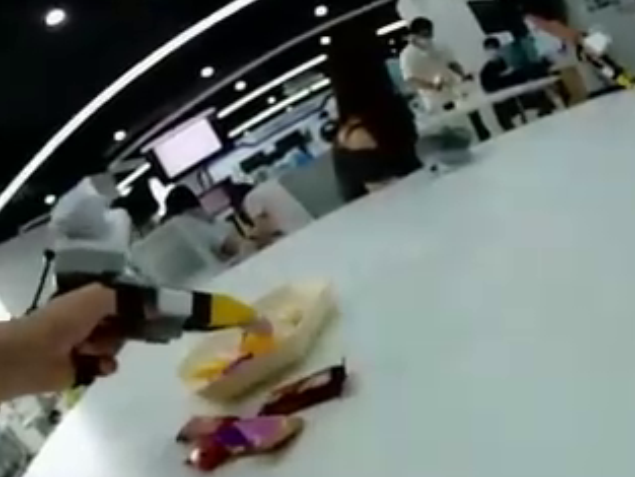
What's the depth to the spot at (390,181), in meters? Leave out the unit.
1.17
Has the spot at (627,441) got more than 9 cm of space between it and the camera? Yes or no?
Yes
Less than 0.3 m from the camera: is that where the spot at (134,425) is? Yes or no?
No
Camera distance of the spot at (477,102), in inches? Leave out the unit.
119
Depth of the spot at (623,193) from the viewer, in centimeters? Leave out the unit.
38
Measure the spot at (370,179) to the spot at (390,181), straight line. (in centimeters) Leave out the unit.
6
